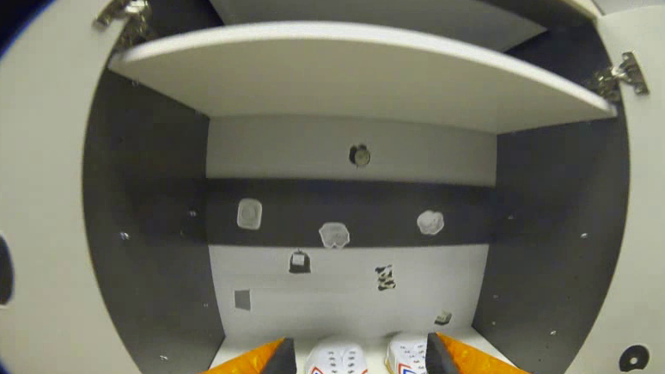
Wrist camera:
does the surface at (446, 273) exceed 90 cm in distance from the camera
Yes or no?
no
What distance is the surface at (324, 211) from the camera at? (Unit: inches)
roughly 16.2 in
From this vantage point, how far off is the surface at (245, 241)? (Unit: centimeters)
roughly 40.3 cm
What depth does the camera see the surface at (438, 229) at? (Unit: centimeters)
roughly 43.7 cm
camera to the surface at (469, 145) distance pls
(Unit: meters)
roughly 0.436 m
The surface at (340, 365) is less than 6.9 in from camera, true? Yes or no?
no
